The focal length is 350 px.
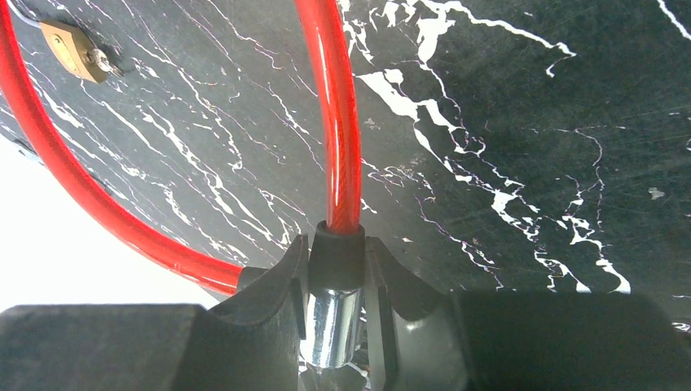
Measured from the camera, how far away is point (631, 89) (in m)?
0.112

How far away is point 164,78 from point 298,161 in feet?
0.338

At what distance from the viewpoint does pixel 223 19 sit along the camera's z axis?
6.65 inches

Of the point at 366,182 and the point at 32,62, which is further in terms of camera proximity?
the point at 32,62

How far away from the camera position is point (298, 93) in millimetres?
181

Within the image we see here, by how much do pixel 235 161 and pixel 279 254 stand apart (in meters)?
0.119

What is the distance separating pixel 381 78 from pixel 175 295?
63.5 centimetres

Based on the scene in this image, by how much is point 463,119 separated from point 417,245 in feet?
0.333

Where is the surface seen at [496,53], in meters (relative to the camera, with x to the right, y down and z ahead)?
(0.053, -0.051, 0.123)

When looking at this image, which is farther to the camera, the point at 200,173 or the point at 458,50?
the point at 200,173

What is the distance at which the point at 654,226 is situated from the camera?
0.141 metres

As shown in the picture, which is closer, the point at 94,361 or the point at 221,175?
the point at 94,361

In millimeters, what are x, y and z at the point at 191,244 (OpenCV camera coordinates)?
(-202, 60, 461)

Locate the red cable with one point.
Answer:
(337,123)

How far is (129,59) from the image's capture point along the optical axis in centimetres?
23.0

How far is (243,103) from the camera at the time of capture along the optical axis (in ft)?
0.681

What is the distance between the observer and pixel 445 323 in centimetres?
4.2

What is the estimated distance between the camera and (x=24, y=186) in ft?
1.827
